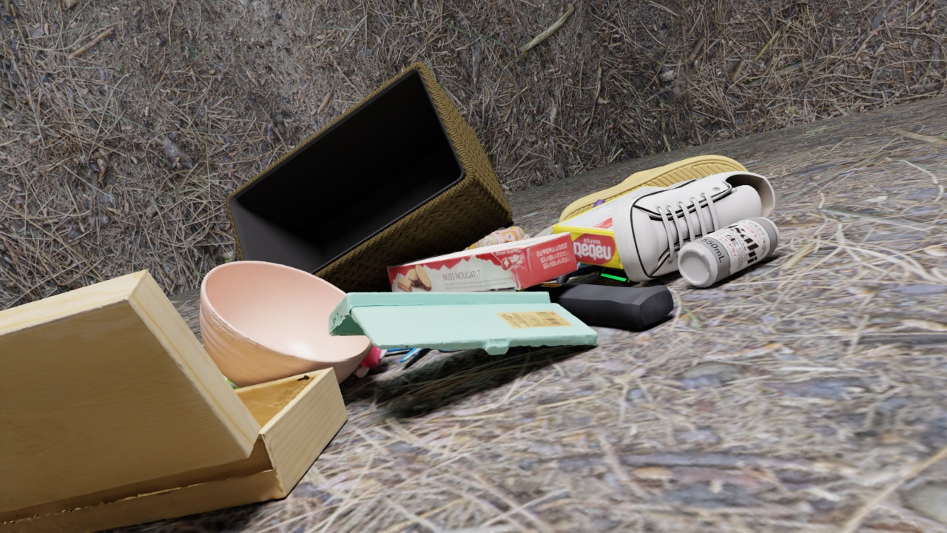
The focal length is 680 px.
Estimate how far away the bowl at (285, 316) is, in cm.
59.5
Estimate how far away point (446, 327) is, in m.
0.523
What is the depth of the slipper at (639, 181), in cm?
93.8
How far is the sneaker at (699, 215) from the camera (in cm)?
71.1
